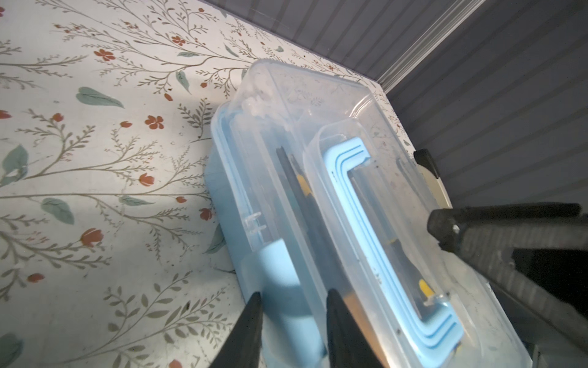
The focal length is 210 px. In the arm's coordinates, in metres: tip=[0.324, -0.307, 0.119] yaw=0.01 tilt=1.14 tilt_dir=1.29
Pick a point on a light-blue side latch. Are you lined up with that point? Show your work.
Light-blue side latch: at (279, 264)
Going straight down, the gripper lands at: (292, 303)
Offset right in the image ≈ -0.011 m
Offset up in the image ≈ 0.014 m
Image right, in the arm's axes = (cos(yaw), sin(yaw)) = (cos(0.01), sin(0.01)) = (1.000, 0.010)
Image up, in the arm's axes = (-sin(yaw), cos(yaw)) = (-0.010, 1.000)
Move = offset right * image right + offset up * image up = -0.011 * (1.000, 0.010) + 0.014 * (-0.010, 1.000) = (-0.011, 0.014) m
Goal = tip + move = (0.324, -0.307) + (-0.011, 0.014) = (0.313, -0.293) m
Distance to move = sqrt((-0.011)^2 + 0.014^2) = 0.018 m
Lined up (within 0.02 m)? 0.018 < 0.02, so yes
